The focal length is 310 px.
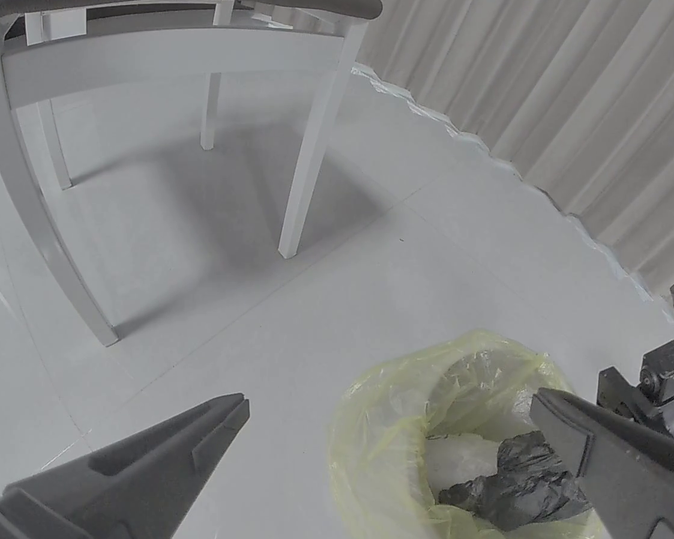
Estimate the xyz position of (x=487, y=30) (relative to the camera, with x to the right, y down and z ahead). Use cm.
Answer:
(58.8, -96.7, 94.7)

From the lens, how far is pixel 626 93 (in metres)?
0.718

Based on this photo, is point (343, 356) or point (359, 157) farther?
point (359, 157)

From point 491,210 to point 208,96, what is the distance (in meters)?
0.867

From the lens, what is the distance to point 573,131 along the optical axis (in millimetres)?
896

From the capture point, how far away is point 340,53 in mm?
299

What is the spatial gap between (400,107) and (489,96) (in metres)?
0.386

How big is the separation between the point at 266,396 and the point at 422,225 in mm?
539

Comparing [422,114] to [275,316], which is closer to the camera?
[275,316]

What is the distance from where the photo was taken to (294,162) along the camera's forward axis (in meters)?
0.764

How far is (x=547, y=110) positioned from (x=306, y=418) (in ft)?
4.328

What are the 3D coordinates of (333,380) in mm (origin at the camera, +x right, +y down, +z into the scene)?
(-8, 172, 470)

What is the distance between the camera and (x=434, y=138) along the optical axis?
3.689ft

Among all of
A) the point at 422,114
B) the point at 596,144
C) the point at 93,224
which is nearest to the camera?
the point at 93,224

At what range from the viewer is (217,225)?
58.3 cm

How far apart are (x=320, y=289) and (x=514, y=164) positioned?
1.096 m

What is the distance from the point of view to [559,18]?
737mm

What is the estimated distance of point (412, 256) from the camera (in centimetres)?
68.0

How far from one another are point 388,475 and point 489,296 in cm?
58.4

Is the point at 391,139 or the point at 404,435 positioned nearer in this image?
the point at 404,435

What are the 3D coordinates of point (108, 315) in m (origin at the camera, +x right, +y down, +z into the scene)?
(-0.350, 0.074, 0.424)

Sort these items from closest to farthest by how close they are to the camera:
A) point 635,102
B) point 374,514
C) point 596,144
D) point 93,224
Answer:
point 374,514
point 93,224
point 635,102
point 596,144

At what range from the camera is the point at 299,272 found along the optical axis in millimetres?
574
